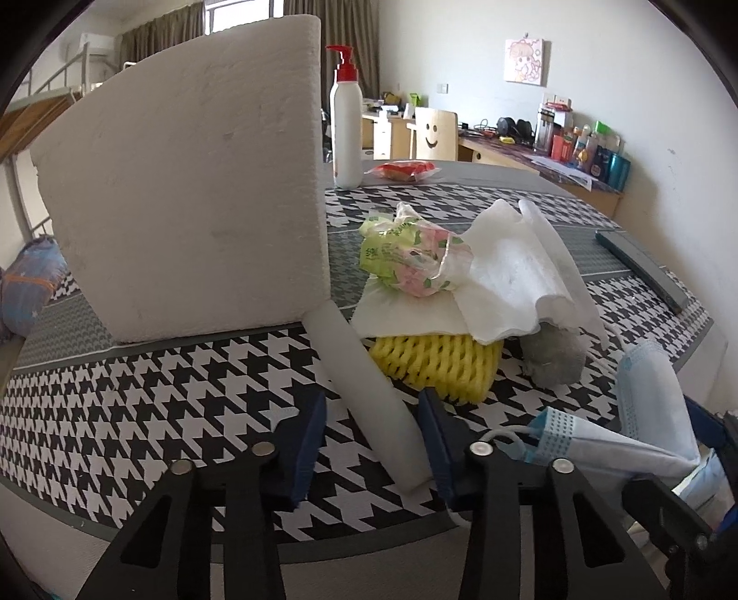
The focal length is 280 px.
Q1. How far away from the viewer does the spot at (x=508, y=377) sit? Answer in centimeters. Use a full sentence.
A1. The camera sees the spot at (x=508, y=377) at a depth of 12.9 centimetres.

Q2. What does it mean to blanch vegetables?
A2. boil briefly, then cool in ice water

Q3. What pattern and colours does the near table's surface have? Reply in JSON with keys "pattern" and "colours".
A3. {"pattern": "houndstooth", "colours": ["black", "white", "grey"]}

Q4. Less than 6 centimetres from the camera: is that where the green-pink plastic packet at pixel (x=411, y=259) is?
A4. no

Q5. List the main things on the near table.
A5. white foam pieces, pump bottle, red packet, crumpled wrapper, white tissue, yellow sponge, face mask

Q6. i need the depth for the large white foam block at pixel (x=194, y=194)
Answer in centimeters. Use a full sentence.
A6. From the lens, the large white foam block at pixel (x=194, y=194) is about 9.4 centimetres away.

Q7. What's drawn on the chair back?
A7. a smiley face

